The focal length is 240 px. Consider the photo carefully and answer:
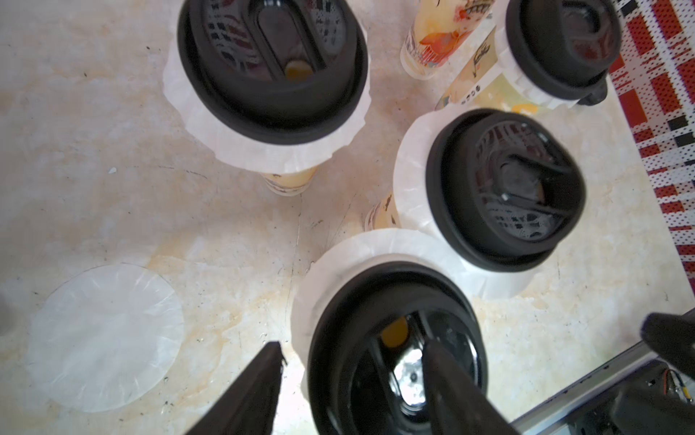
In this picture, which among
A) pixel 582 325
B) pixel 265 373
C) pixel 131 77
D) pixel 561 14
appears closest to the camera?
pixel 265 373

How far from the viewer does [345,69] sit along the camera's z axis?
0.111 m

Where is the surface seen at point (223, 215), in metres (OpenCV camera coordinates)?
(-0.139, 0.000, 0.265)

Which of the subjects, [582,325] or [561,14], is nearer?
[561,14]

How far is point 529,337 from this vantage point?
0.331 meters

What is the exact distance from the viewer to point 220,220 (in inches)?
10.38

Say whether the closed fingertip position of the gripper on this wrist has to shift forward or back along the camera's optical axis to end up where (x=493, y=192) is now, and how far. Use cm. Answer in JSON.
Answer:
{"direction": "forward", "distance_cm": 2.4}

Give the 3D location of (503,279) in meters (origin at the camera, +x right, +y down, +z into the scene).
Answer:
(0.084, 0.033, 0.134)

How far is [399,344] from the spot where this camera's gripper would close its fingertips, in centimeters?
2.3

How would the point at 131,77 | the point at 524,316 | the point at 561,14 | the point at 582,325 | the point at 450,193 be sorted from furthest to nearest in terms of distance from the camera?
the point at 582,325, the point at 524,316, the point at 131,77, the point at 561,14, the point at 450,193

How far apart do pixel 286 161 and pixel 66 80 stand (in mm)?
309

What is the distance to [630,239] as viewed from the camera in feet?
1.332

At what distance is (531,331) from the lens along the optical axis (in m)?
0.333

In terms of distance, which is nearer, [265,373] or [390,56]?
[265,373]

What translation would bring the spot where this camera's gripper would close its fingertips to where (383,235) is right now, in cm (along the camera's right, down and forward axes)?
(1.5, -4.1, 2.0)

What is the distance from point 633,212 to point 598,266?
5.20 inches

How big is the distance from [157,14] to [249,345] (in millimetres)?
364

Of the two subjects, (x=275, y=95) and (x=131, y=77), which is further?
(x=131, y=77)

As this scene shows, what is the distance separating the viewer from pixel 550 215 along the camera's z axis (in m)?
0.125

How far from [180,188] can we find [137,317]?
0.401 ft

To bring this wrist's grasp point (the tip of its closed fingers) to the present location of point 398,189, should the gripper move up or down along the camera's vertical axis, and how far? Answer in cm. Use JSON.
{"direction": "up", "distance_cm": 6.3}

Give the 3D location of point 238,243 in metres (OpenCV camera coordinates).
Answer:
(-0.122, 0.029, 0.264)

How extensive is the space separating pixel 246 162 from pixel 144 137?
22.7cm

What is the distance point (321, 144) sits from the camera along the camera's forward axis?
0.409 feet

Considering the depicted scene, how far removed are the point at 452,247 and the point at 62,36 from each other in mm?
423

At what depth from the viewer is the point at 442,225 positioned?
12.5 cm

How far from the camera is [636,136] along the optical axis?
50.3 cm
